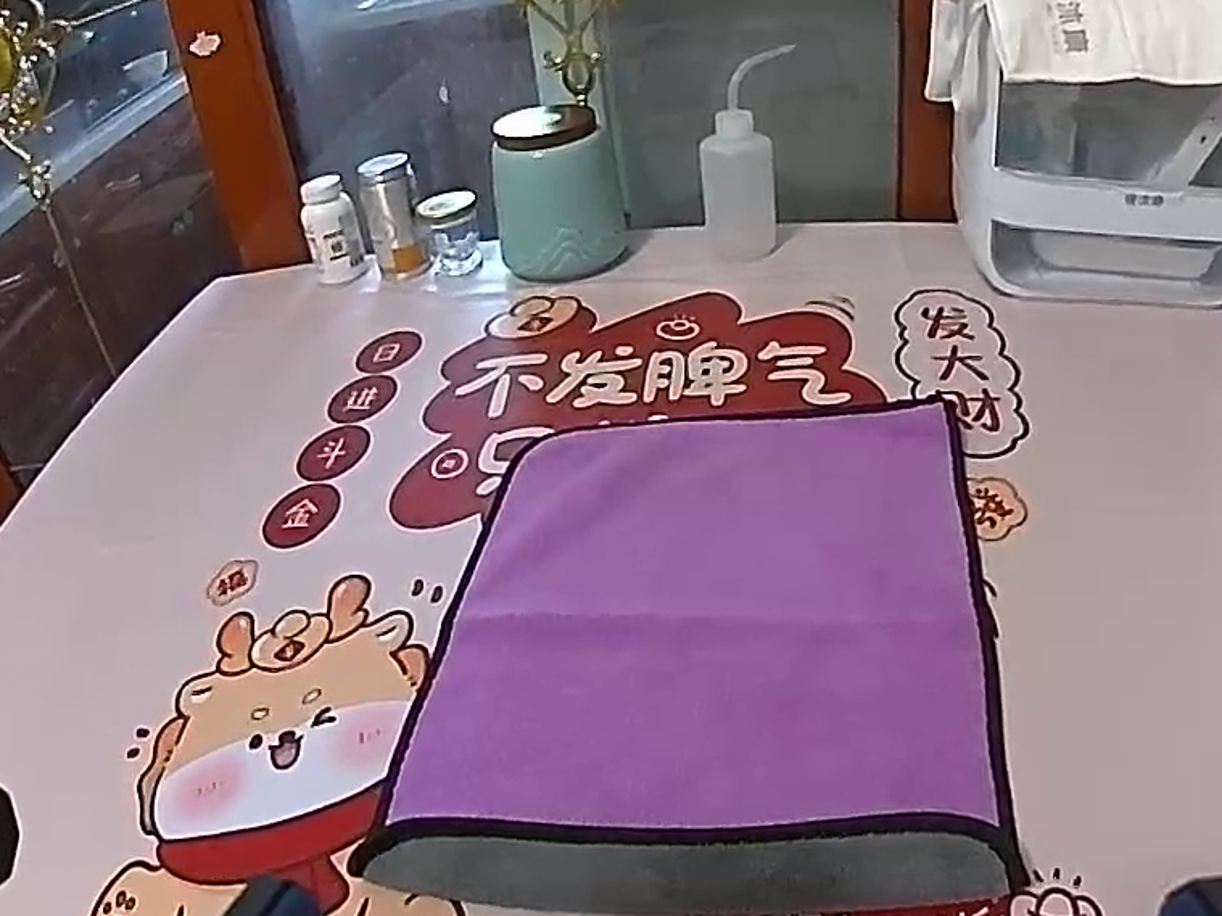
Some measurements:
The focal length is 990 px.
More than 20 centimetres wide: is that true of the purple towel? yes
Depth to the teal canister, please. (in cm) About 77.9 centimetres.
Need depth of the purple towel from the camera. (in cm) It's 49.7 centimetres away.
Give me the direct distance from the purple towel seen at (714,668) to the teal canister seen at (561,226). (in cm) I'd say 46.8 centimetres.
